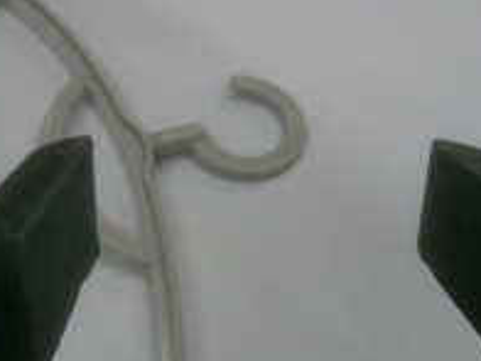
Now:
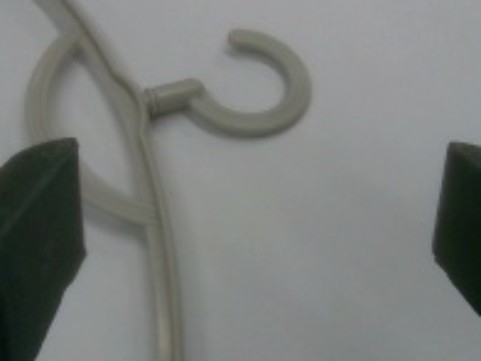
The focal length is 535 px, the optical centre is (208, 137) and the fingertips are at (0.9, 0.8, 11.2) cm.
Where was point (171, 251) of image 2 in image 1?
[173, 288]
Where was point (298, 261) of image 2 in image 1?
[294, 298]
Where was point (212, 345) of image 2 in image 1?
out of view
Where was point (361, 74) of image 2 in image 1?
[355, 119]
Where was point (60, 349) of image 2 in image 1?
out of view
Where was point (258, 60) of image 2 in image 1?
[258, 104]
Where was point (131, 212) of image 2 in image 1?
[137, 251]
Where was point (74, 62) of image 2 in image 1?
[84, 105]
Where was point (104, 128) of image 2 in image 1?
[112, 169]
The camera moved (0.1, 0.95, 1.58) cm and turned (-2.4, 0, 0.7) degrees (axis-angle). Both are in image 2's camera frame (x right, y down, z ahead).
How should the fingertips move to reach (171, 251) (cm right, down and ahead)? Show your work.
Match in image 1: (173, 288)
Lens distortion: small, but the point shifts too little to triangulate reliably
Estimated depth ≈ 20.2 cm
Right of the camera = (x - centre x) × depth / focal length = (171 - 208) × 20.2 / 535 = -1.4 cm
Down from the camera = (y - centre y) × depth / focal length = (251 - 137) × 20.2 / 535 = 4.3 cm
From the fingertips = (right, down, depth) - fingertips = (-1.4, 4.3, 20.2) - (0.9, 0.8, 11.2) = (-2.3, 3.5, 9.0) cm
Would the fingertips close on that exact spot? no
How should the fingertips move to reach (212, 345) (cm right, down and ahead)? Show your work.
Match in image 1: out of view, so can't triangulate
Estimated depth ≈ 18.7 cm
Right of the camera = (x - centre x) × depth / focal length = (212 - 208) × 18.7 / 535 = 0.1 cm
Down from the camera = (y - centre y) × depth / focal length = (345 - 137) × 18.7 / 535 = 7.3 cm
From the fingertips = (right, down, depth) - fingertips = (0.1, 7.3, 18.7) - (0.9, 0.8, 11.2) = (-0.8, 6.5, 7.5) cm
Would the fingertips close on that exact spot? no
